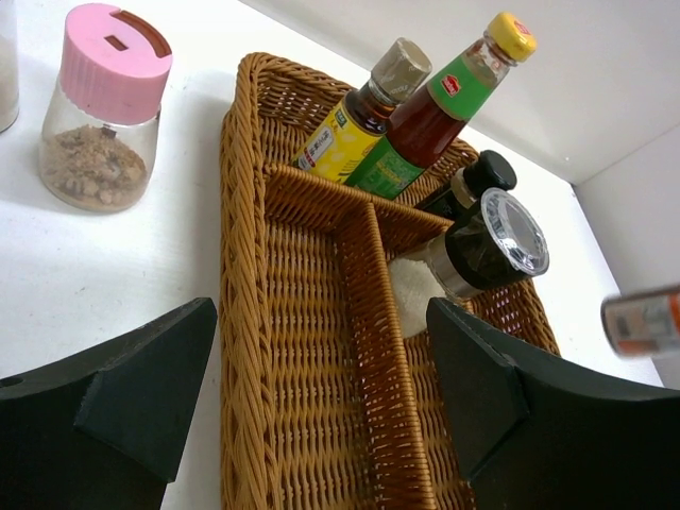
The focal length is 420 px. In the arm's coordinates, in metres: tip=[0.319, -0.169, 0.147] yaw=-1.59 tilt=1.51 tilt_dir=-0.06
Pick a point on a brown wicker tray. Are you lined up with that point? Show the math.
Brown wicker tray: pixel (334, 424)
Where the gripper would land if it went straight down: (238, 369)
Error right in the picture ~ 0.089 m
Error up in the picture ~ -0.003 m
Picture right, in the arm's axes = (cos(yaw), sin(yaw)) = (cos(-1.59), sin(-1.59)) = (-0.019, -1.000)
Picture up, in the arm's axes = (-sin(yaw), cos(yaw)) = (1.000, -0.019)
Move = error right * picture right + error up * picture up = 0.089 * (-0.019, -1.000) + (-0.003) * (1.000, -0.019) = (-0.005, -0.089) m
Goal = tip + move = (0.319, -0.169) + (-0.005, -0.089) = (0.314, -0.258) m
Length of the move = sqrt((-0.005)**2 + (-0.089)**2) = 0.089 m
Lined up (within 0.02 m)? 0.089 >= 0.02, so no
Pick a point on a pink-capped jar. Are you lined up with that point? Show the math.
Pink-capped jar: pixel (100, 126)
Where the gripper would land if it went straight down: (238, 369)
Error right in the picture ~ -0.095 m
Error up in the picture ~ 0.103 m
Picture right, in the arm's axes = (cos(yaw), sin(yaw)) = (cos(-1.59), sin(-1.59)) = (-0.019, -1.000)
Picture up, in the arm's axes = (-sin(yaw), cos(yaw)) = (1.000, -0.019)
Move = error right * picture right + error up * picture up = -0.095 * (-0.019, -1.000) + 0.103 * (1.000, -0.019) = (0.105, 0.093) m
Goal = tip + move = (0.319, -0.169) + (0.105, 0.093) = (0.424, -0.076) m
Length of the move = sqrt(0.105**2 + 0.093**2) = 0.140 m
Lined up (within 0.02 m)? 0.140 >= 0.02, so no
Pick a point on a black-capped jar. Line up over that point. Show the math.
Black-capped jar: pixel (449, 201)
Where the gripper would land if it went straight down: (238, 369)
Error right in the picture ~ 0.169 m
Error up in the picture ~ 0.185 m
Picture right, in the arm's axes = (cos(yaw), sin(yaw)) = (cos(-1.59), sin(-1.59)) = (-0.019, -1.000)
Picture up, in the arm's axes = (-sin(yaw), cos(yaw)) = (1.000, -0.019)
Move = error right * picture right + error up * picture up = 0.169 * (-0.019, -1.000) + 0.185 * (1.000, -0.019) = (0.182, -0.173) m
Goal = tip + move = (0.319, -0.169) + (0.182, -0.173) = (0.501, -0.342) m
Length of the move = sqrt(0.182**2 + (-0.173)**2) = 0.251 m
Lined up to begin with (within 0.02 m)? 0.251 >= 0.02, so no
